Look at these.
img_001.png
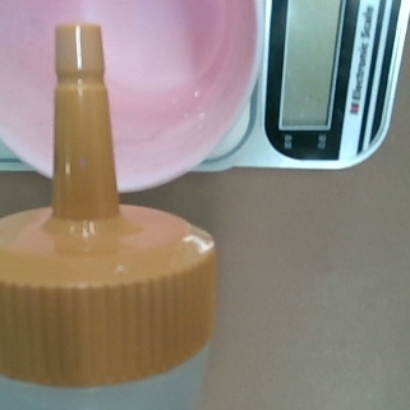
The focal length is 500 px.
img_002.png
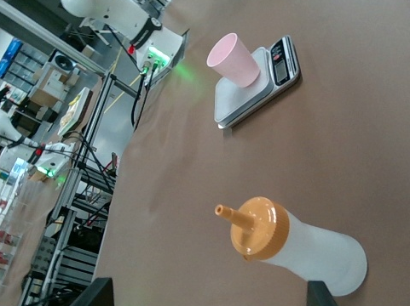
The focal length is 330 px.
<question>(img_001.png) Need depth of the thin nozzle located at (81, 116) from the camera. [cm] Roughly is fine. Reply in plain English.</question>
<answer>The depth at the thin nozzle located at (81, 116) is 9 centimetres.</answer>
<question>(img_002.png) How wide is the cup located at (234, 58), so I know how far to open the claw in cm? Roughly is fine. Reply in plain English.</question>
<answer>The true width of the cup located at (234, 58) is 7 centimetres.</answer>
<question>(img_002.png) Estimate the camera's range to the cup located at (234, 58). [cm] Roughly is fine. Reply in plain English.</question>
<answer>Relative to the camera, the cup located at (234, 58) sits at a depth of 59 centimetres.</answer>
